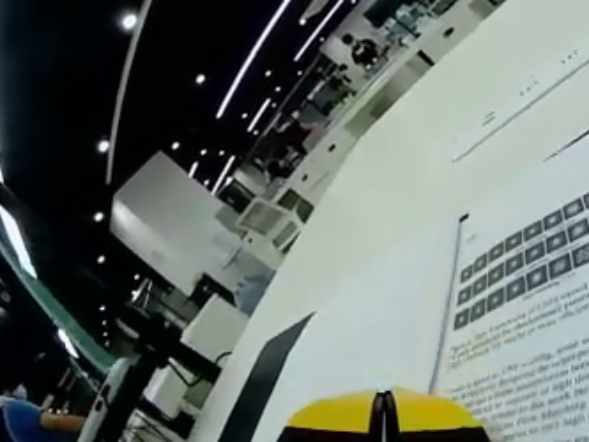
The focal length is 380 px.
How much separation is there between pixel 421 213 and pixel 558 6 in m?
0.344

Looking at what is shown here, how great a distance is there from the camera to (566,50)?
227 millimetres

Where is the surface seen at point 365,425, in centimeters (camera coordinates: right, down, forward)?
(1.5, 5.1, 8.2)

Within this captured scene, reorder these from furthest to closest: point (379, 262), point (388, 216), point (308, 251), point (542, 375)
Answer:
point (308, 251), point (388, 216), point (379, 262), point (542, 375)

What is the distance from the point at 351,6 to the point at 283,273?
5.710 metres

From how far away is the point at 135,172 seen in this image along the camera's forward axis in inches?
189.09

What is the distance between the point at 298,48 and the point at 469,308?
232.30 inches

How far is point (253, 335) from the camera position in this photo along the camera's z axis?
0.535 metres

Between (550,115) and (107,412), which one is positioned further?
(107,412)

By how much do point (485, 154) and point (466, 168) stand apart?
0.021 metres

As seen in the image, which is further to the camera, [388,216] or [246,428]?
[388,216]

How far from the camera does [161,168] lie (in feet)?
16.014

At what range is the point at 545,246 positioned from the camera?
12.1cm

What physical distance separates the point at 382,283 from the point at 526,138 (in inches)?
5.51

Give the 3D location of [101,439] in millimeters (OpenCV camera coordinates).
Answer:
(-256, 258, 362)

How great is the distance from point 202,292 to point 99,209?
1843 millimetres

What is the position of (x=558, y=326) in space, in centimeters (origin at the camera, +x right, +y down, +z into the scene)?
(8.0, 3.3, 9.2)

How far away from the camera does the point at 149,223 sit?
172.93 inches

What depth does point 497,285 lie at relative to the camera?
13.5cm

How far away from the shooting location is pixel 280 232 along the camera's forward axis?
3.345m

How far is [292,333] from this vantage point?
1.221 feet

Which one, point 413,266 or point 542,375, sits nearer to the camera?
point 542,375

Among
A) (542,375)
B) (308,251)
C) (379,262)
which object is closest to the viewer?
(542,375)
